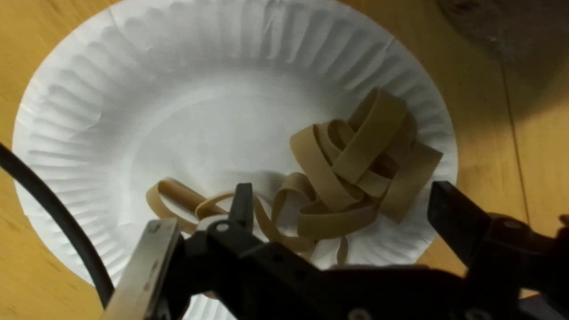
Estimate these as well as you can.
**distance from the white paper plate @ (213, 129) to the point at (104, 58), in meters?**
0.055 meters

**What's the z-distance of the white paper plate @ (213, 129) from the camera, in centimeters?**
16.5 centimeters

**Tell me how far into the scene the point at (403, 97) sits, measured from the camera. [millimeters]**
154 millimeters

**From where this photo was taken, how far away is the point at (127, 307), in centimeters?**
7.7 centimeters

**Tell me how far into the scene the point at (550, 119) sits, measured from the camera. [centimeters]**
16.6 centimeters

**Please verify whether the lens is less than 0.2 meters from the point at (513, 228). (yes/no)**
Yes

